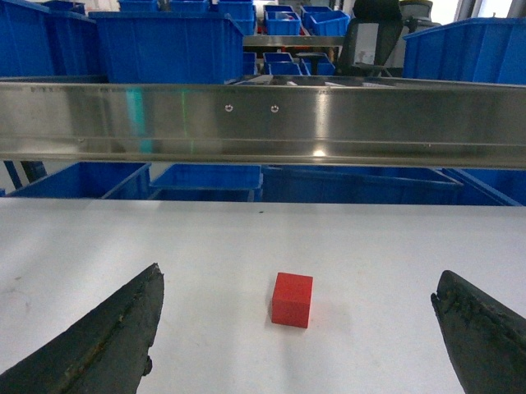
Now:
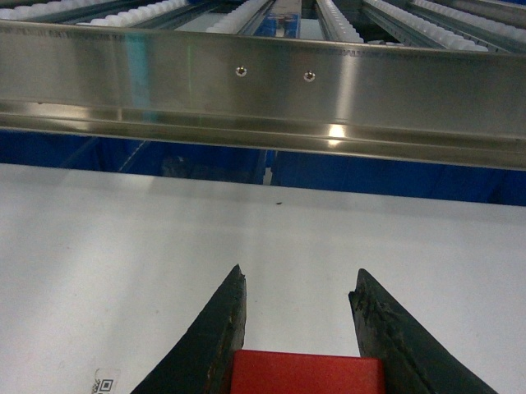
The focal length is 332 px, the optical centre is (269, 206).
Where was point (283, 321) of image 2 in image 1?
[267, 281]
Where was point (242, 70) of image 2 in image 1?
[229, 107]
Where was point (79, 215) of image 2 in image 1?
[102, 226]
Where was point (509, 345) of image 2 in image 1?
hidden
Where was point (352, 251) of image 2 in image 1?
[319, 238]
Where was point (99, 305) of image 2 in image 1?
[123, 280]
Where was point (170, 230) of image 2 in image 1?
[176, 232]
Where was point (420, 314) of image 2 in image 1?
[373, 273]
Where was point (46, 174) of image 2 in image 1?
[74, 203]
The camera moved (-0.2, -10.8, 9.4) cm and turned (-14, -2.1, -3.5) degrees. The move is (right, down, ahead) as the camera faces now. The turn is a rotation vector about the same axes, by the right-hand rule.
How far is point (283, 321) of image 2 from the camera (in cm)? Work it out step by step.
Match in image 1: (267, 281)
Lens distortion: small
Without the rotation = (267, 281) rotated by (14, 2.1, 3.5) degrees = (277, 199)
Parallax in y = 199 - 321 = -122 px
Pixels from centre = 199 - 206 = -7 px
Depth = (focal length * move down - pixels from centre * move ahead) / parallax = (332 * (-10.8) - (-7) * 9.4) / (-122) = (-3585.6 - (-65.8)) / (-122) = -3519.8 / (-122) = 28.9 cm
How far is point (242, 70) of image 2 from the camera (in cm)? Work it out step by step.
Match in image 1: (229, 107)
Lens distortion: small
Without the rotation = (229, 107) rotated by (14, 2.1, 3.5) degrees = (247, 8)
Parallax in y = 8 - 70 = -62 px
Pixels from centre = 8 - 206 = -198 px
Depth = (focal length * move down - pixels from centre * move ahead) / parallax = (332 * (-10.8) - (-198) * 9.4) / (-62) = (-3585.6 - (-1861.2)) / (-62) = -1724.4 / (-62) = 27.8 cm
